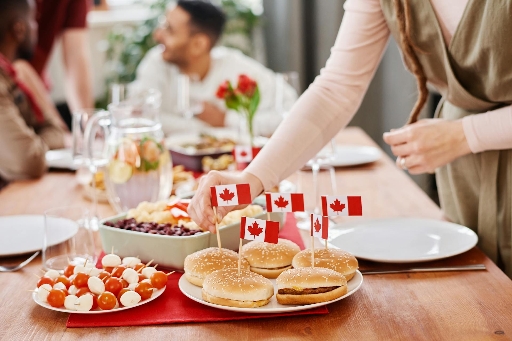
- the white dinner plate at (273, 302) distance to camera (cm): 113.4
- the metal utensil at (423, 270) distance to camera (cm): 126.3
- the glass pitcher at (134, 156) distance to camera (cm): 155.3
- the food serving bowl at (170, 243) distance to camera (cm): 127.0
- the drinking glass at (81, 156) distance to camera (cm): 169.7
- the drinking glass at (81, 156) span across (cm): 6.2
